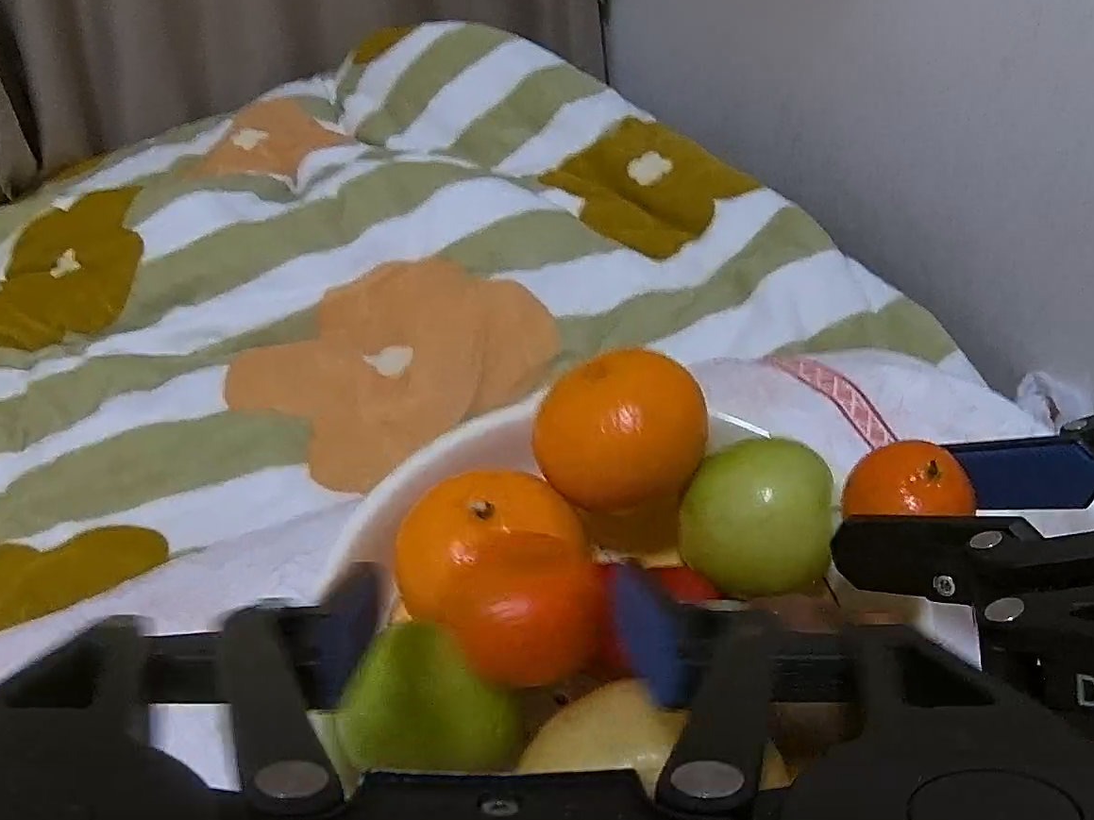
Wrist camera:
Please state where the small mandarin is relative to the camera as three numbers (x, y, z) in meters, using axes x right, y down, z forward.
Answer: 0.098, 0.016, 0.148
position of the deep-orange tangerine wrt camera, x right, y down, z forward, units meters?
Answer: 0.008, 0.051, 0.166
